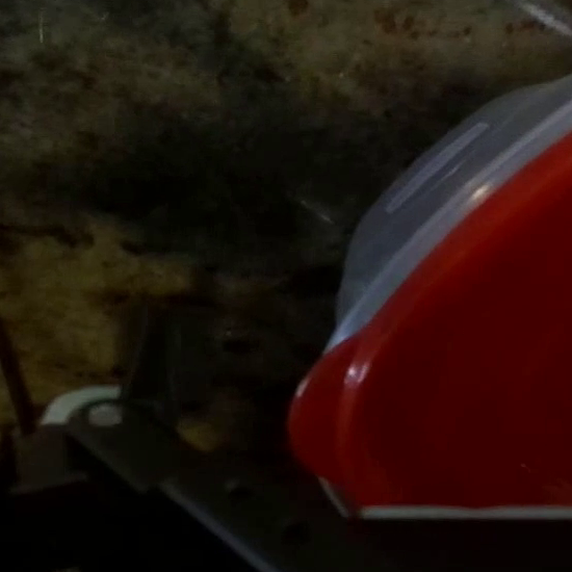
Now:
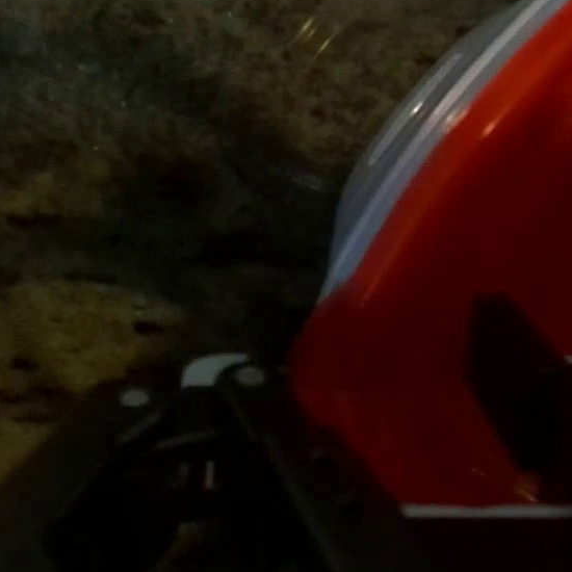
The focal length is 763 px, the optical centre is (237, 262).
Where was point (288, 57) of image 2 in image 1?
[389, 115]
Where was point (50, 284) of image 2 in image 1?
[153, 304]
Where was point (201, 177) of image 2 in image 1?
[298, 216]
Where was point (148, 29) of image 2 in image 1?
[266, 85]
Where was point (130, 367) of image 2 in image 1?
[215, 379]
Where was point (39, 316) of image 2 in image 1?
[140, 331]
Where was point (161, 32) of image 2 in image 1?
[278, 89]
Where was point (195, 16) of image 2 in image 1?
[309, 75]
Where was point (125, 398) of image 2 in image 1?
on the gripper
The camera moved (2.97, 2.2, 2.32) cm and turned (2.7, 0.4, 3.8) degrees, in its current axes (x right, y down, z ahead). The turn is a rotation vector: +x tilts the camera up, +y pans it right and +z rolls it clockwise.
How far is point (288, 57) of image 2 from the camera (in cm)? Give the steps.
Match in image 1: (389, 115)
Lens distortion: small
With the camera's turn undone = (389, 115) rotated by (-2.7, -0.4, -3.8) degrees = (373, 143)
Parallax in y = 143 - 57 = 86 px
Pixels from centre = 143 - 262 = -119 px
Depth = (focal length × move down - pixels from centre × move ahead) / parallax = (763 × 2.2 - (-119) × 2.32) / 86 = (1678.6 - (-276.08)) / 86 = 1954.68 / 86 = 22.7 cm
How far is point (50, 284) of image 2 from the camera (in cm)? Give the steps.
Match in image 1: (153, 304)
Lens distortion: small
With the camera's turn undone = (153, 304) rotated by (-2.7, -0.4, -3.8) degrees = (151, 346)
Parallax in x = 151 - 50 = 101 px
Pixels from centre = 151 - 237 = -86 px
Depth = (focal length × move right - pixels from centre × move ahead) / parallax = (763 × 2.97 - (-86) × 2.32) / 101 = (2266.11 - (-199.52)) / 101 = 2465.63 / 101 = 24.4 cm
